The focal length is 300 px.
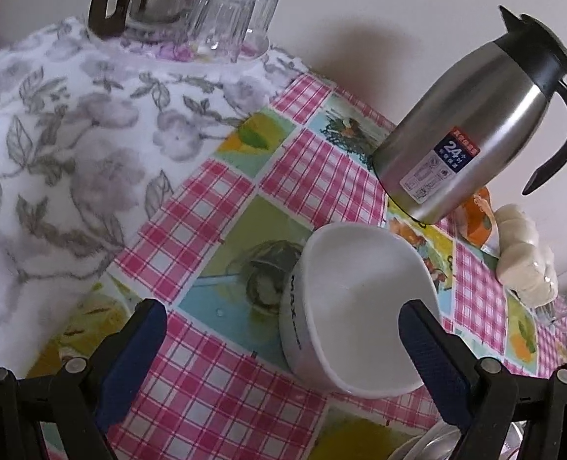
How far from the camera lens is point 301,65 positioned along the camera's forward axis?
42.4 cm

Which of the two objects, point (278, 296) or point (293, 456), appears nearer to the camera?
point (293, 456)

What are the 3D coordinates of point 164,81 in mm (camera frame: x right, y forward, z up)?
(-128, 278, 159)

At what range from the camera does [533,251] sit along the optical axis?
31.6 centimetres

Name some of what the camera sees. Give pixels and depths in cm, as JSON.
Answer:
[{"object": "squarish white ceramic bowl", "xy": [356, 314], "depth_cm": 23.2}, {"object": "bench", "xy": [322, 161], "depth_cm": 31.0}]

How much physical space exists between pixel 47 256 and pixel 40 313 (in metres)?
0.039

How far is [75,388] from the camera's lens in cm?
5.7

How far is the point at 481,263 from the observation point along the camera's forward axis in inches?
14.08

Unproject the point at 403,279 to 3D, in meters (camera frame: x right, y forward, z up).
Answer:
(0.088, 0.208, -0.037)

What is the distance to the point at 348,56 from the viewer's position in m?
0.417

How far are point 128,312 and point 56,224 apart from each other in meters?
0.080

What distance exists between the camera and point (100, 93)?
233mm

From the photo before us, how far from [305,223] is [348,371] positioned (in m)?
0.125

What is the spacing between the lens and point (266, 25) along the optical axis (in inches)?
14.22

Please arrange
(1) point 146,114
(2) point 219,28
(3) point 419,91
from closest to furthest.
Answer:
(1) point 146,114
(2) point 219,28
(3) point 419,91

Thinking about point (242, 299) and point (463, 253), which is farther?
point (463, 253)

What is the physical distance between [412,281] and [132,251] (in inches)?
7.68

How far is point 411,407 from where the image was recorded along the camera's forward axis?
0.206 m
